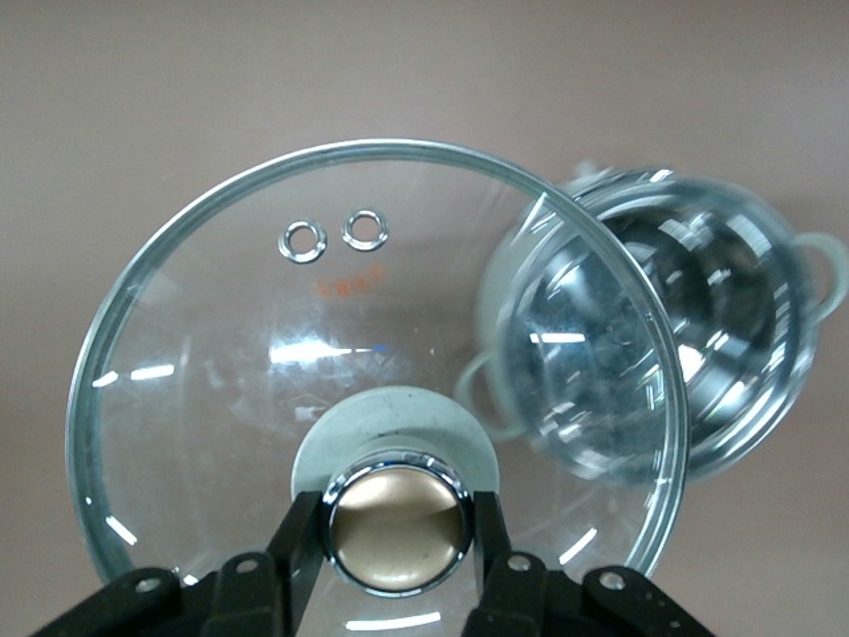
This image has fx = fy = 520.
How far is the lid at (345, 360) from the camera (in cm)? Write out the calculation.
True size ≈ 23.0 cm
Edge pixels: (78, 365), (674, 355)
Apparent size = √((674 − 78)² + (365 − 355)²) = 596 px
Distance = focal length × true size ÷ apparent size = 520 × 23.0 ÷ 596 = 20.1 cm
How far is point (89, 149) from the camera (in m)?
0.466
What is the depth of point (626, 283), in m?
0.207
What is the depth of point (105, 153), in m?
0.467
